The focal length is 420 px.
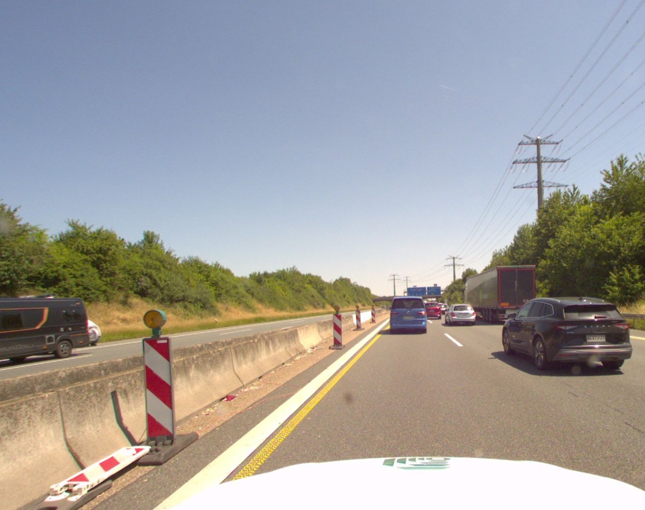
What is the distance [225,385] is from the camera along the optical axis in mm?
7366

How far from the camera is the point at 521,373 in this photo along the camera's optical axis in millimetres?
7791

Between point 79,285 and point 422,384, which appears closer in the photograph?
point 422,384

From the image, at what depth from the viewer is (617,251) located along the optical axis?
92.9 feet

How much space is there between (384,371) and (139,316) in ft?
129

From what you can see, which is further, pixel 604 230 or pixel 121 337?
pixel 604 230

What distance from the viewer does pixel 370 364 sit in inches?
396

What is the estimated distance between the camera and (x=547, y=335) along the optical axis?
7.78 m

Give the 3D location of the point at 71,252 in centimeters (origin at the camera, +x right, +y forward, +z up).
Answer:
(-2117, 4232, -10)

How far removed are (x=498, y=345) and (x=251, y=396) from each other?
9240 millimetres

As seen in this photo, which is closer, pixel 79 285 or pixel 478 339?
pixel 478 339

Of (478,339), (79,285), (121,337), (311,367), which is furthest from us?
(79,285)

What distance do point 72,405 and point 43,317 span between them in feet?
55.6

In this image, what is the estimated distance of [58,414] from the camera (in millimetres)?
4146

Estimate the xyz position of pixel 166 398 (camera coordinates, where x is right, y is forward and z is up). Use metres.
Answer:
(-1.61, 4.80, -1.54)

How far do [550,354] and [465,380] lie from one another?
2090mm

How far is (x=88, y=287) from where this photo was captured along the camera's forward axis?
135ft

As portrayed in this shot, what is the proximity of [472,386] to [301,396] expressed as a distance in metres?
2.99

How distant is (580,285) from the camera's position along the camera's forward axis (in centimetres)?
3093

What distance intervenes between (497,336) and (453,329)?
547 centimetres

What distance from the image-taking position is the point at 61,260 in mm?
40036

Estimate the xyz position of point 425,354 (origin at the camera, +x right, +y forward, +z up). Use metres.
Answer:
(3.10, 11.75, -2.89)

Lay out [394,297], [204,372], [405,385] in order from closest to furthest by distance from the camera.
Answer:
1. [204,372]
2. [405,385]
3. [394,297]
